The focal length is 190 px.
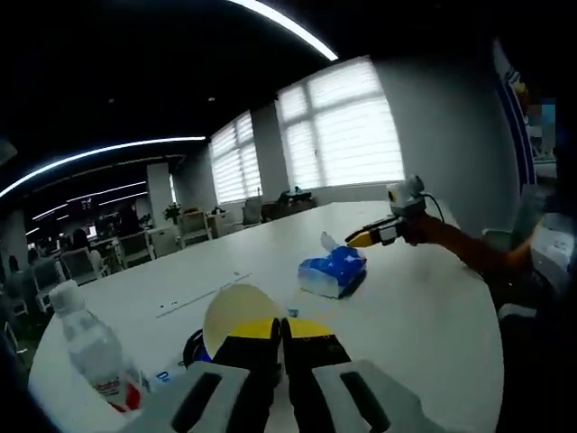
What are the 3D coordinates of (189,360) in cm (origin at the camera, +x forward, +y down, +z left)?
(17.6, 16.7, 12.1)

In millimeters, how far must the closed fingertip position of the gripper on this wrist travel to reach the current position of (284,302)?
249

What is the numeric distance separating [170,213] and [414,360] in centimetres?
428.3

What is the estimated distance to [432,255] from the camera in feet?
1.313

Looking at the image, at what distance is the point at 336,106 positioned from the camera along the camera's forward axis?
2266 mm

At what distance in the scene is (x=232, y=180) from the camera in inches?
178.68

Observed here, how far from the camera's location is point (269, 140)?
335.4 cm

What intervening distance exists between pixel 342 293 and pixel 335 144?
255.9 cm

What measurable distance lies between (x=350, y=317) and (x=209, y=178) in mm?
5511

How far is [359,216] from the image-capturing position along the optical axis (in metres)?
1.066

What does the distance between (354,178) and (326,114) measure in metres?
1.061

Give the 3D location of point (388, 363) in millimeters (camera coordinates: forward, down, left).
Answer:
(162, 164, -124)

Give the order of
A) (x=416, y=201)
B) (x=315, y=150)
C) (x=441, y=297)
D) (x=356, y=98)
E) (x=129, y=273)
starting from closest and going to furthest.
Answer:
1. (x=441, y=297)
2. (x=416, y=201)
3. (x=129, y=273)
4. (x=356, y=98)
5. (x=315, y=150)

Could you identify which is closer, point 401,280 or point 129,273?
point 401,280

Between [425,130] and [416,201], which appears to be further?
[425,130]

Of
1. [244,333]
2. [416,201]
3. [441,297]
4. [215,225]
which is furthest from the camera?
[215,225]

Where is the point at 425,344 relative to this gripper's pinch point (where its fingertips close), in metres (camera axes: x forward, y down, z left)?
(0.042, 0.104, -0.188)

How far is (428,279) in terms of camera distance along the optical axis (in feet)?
1.014

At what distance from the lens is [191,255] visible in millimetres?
793

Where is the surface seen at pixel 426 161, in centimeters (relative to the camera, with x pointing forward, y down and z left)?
(159.0, -73.8, -155.8)

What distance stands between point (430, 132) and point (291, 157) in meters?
2.243

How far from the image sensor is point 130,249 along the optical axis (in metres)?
2.002

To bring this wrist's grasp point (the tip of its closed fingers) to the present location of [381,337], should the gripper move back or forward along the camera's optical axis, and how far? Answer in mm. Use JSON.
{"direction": "forward", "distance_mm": 86}

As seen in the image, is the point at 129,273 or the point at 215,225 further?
the point at 215,225

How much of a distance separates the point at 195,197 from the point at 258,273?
6.073m

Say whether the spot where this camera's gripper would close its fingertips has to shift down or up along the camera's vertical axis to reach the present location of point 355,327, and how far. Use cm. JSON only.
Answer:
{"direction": "down", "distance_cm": 10.0}

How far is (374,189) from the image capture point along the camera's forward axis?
2179 millimetres
